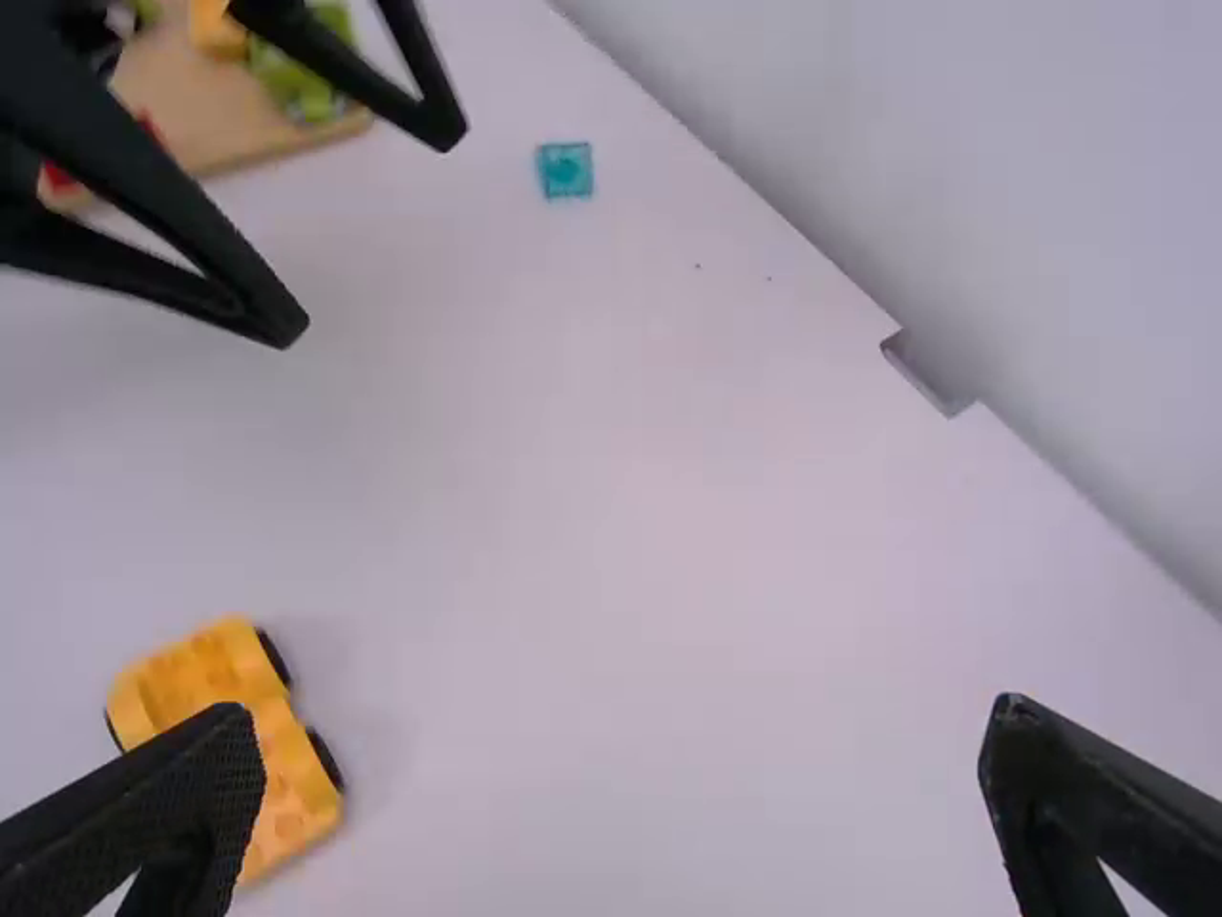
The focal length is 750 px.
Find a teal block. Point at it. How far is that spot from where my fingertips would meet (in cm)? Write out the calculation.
Where the fingertips would meet: at (618, 742), depth ≈ 9.5 cm
Teal block: at (566, 172), depth ≈ 49.4 cm
Forward = object depth − fingertip depth = 49.4 − 9.5 = 39.9 cm
Right of the fingertips ≈ -3.2 cm
Down from the fingertips ≈ -22.9 cm
Straight-line distance = √(forward² + right² + down²) = √(39.9² + (-3.2)² + (-22.9)²) = 46.1 cm
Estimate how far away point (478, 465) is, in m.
0.383
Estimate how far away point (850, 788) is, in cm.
33.0
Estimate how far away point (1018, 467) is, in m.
0.445
